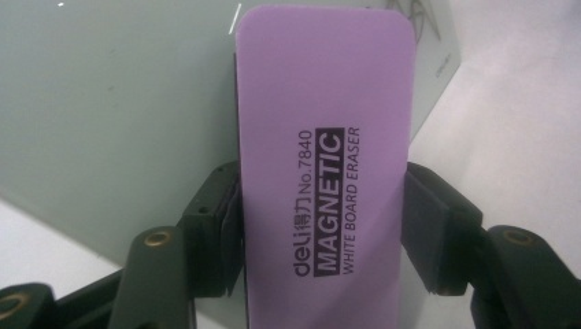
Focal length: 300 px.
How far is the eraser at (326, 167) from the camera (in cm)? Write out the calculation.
Real size ≈ 4.4 cm
Opposite edges: (241, 167), (404, 167)
Size in the image = 404 − 241 = 163 px
Depth = focal length × real size / size in the image = 300 × 4.4 / 163 = 8.1 cm
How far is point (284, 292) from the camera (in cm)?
8.0
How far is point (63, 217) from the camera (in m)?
0.076
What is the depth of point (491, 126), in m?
0.170
